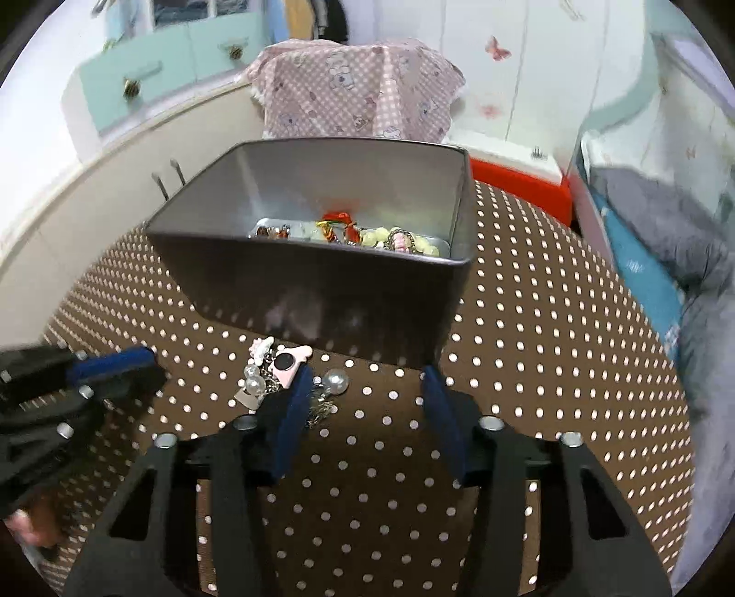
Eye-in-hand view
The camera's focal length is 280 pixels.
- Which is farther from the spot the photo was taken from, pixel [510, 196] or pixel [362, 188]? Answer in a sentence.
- The more distant is pixel [510, 196].
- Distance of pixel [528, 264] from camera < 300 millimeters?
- Yes
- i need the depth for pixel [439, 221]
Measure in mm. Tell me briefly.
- About 158 millimeters from the camera.
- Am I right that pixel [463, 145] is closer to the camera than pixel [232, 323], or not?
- No
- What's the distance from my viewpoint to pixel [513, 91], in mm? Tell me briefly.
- About 955 millimeters from the camera.
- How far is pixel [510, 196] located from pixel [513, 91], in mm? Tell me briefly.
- Around 1317 millimeters.
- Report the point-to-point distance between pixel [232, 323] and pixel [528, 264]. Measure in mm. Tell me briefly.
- Looks like 185 millimeters.
